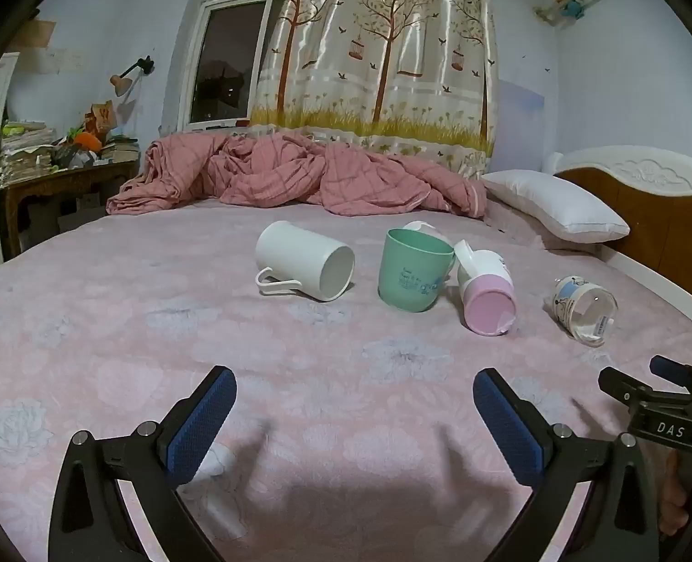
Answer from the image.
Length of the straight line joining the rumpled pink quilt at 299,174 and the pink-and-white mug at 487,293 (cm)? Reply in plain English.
Somewhere around 84.6 cm.
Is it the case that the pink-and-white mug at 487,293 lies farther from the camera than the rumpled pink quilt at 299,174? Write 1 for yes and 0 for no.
0
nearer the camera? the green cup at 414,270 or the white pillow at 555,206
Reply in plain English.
The nearer one is the green cup.
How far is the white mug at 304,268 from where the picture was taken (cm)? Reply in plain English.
The depth is 31.9 cm.
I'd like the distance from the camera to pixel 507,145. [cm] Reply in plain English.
The camera is 119.0 cm from pixel 507,145.
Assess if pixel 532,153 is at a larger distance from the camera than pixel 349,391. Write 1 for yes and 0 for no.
1
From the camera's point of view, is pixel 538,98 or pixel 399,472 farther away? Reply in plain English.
The farther one is pixel 538,98.
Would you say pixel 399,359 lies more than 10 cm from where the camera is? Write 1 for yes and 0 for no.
1
